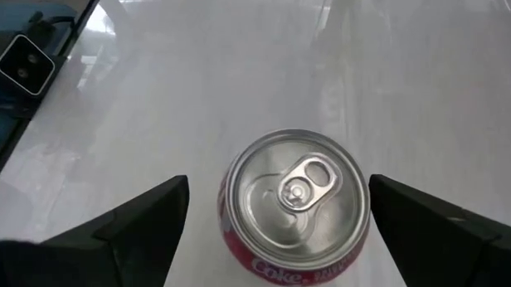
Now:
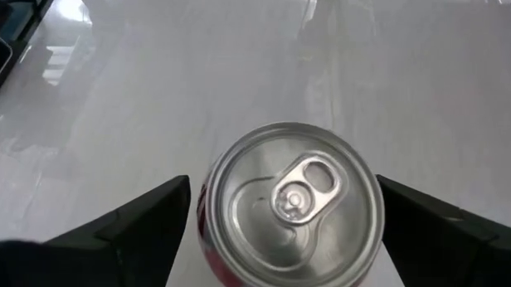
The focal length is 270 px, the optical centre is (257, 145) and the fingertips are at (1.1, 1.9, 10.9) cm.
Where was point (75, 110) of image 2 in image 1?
[102, 116]
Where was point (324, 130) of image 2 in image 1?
[324, 136]
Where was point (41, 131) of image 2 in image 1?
[72, 135]
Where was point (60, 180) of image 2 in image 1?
[83, 181]
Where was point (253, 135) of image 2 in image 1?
[264, 140]
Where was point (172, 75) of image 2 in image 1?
[189, 81]
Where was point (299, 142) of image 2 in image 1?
[302, 145]
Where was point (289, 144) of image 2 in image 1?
[293, 147]
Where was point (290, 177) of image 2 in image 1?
[293, 174]
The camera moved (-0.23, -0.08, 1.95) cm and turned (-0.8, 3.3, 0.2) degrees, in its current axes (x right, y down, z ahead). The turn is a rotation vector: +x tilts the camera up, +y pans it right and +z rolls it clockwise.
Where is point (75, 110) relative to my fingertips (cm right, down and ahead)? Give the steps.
Match in image 1: (102, 116)
Lens distortion: small
Corrected for the turn = (102, 116) rotated by (0.8, -3.3, -0.2) degrees = (80, 112)
Parallax in x = 80 - 75 = 5 px, too small to triangulate
Estimated depth: about 24.1 cm
Right of the camera: about -16.4 cm
Down from the camera: about -3.1 cm
From the fingertips = (right, down, depth) - fingertips = (-16.4, -3.1, 24.1) - (1.1, 1.9, 10.9) = (-17.5, -5.0, 13.2) cm
Between the fingers? no
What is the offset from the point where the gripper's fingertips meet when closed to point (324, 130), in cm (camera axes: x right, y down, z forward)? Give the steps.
Match in image 1: (324, 136)
Lens distortion: small
Corrected for the turn = (324, 136) rotated by (0.8, -3.3, -0.2) degrees = (308, 132)
Parallax in x = 308 - 324 = -16 px
Pixels from centre = 308 - 257 = 51 px
Depth = (focal length * move right - pixels from centre * move ahead) / parallax = (270 * (-0.23) - 51 * 1.95) / (-16) = (-62.1 - 99.45) / (-16) = -161.55 / (-16) = 10.1 cm
Right of the camera = (x - centre x) * depth / focal length = (324 - 257) * 10.1 / 270 = 2.5 cm
Down from the camera = (y - centre y) * depth / focal length = (130 - 145) * 10.1 / 270 = -0.6 cm
From the fingertips = (right, down, depth) - fingertips = (2.5, -0.6, 10.1) - (1.1, 1.9, 10.9) = (1.4, -2.5, -0.8) cm
Between the fingers? no
